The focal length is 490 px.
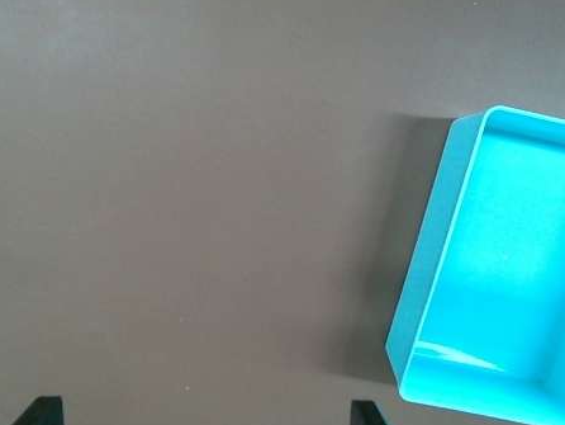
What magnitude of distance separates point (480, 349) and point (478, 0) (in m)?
0.417

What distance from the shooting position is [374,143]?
0.591 m

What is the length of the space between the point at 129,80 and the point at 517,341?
0.576 meters

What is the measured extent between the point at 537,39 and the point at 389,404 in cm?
47.5

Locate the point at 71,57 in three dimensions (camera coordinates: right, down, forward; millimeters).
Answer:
(-243, -178, 552)

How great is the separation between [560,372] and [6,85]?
75.0 centimetres

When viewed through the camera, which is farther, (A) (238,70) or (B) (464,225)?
(B) (464,225)

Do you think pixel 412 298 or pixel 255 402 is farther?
pixel 255 402

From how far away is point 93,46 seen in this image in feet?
1.808

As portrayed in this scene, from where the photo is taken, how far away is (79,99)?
0.560 meters

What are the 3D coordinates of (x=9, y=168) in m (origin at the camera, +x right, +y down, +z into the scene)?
(-0.329, -0.054, 0.566)

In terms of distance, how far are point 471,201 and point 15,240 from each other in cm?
55.9

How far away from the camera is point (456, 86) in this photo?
1.923ft

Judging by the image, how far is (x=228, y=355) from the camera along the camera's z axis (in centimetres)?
62.3

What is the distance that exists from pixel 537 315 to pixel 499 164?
0.653 ft

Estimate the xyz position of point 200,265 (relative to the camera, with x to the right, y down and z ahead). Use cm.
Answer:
(-10.2, 6.6, 60.1)

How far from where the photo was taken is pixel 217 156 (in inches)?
22.87

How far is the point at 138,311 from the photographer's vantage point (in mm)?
606

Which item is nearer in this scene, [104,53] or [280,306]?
[104,53]

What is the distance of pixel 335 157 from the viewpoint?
59.0cm

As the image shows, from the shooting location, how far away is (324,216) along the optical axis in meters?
0.601
